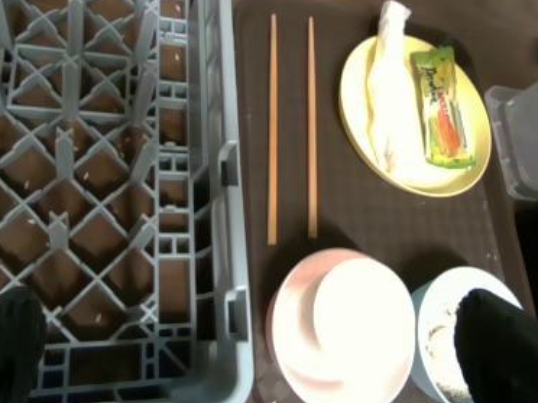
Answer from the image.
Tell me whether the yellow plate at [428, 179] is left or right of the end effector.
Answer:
Right
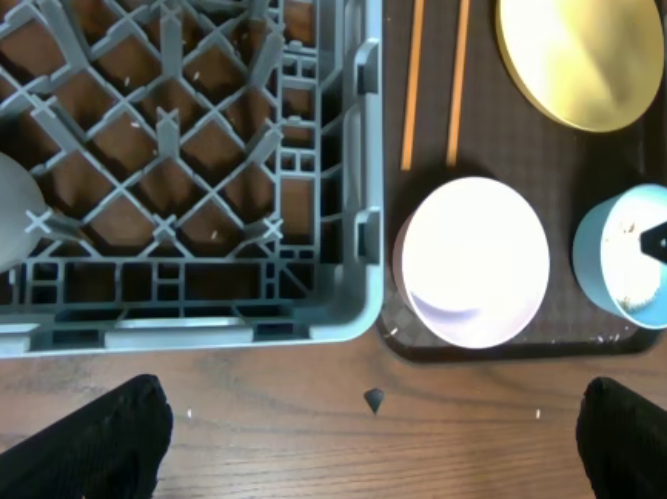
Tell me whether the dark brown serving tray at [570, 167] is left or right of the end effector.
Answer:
Right
